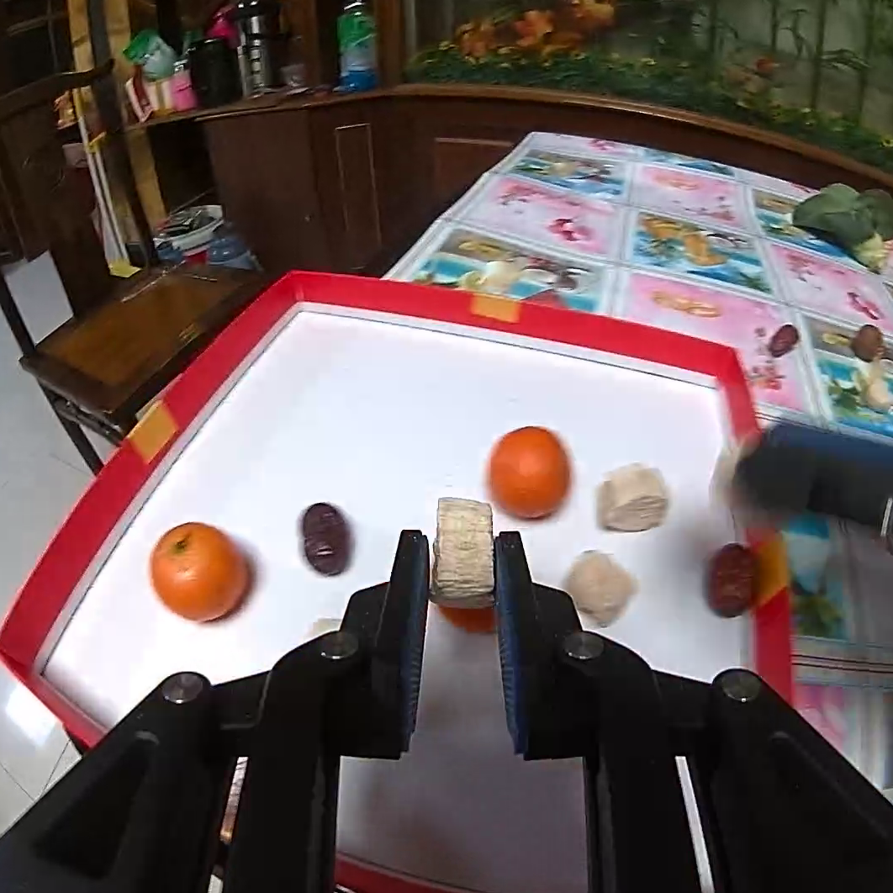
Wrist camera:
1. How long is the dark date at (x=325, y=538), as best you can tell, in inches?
It's 1.1 inches long.
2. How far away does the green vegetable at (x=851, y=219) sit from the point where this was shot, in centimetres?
Close to 42.4 centimetres.
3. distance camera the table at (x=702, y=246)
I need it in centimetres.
Maybe 42.3 centimetres.
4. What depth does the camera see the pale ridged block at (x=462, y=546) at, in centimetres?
It's 11.2 centimetres away.
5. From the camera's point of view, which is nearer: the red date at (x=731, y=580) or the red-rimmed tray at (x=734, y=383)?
The red date is closer.
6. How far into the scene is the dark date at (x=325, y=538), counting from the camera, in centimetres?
I'd say 17.4 centimetres.
